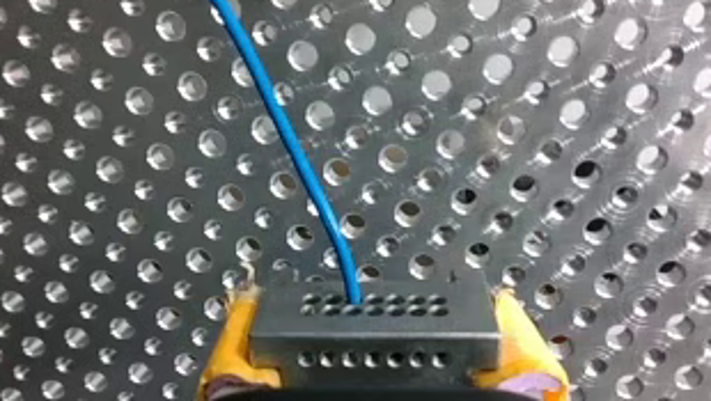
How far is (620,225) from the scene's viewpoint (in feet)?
0.752

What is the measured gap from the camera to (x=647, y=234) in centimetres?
22.9

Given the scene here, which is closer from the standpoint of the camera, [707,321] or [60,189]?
[707,321]

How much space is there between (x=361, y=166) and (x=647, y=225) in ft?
0.319

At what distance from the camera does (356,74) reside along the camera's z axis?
8.94 inches

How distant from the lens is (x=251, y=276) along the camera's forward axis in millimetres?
254

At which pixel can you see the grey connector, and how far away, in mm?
(379, 326), 112 mm

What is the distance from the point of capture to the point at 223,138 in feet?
0.791

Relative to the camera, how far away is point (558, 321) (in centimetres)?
24.2

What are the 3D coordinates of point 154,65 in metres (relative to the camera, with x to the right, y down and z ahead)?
(-0.068, -0.046, 0.239)

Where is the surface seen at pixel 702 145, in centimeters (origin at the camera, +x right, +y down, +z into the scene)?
(11.0, -1.7, 21.8)

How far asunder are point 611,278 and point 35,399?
23.2 centimetres

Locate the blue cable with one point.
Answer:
(274, 111)

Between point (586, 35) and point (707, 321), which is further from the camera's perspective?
point (707, 321)

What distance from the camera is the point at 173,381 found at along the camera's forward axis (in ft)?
0.893

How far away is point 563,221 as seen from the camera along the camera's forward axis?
0.759 ft

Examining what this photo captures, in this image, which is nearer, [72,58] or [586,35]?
[586,35]

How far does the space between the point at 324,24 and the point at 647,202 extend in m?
0.120

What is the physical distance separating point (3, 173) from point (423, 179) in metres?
0.154
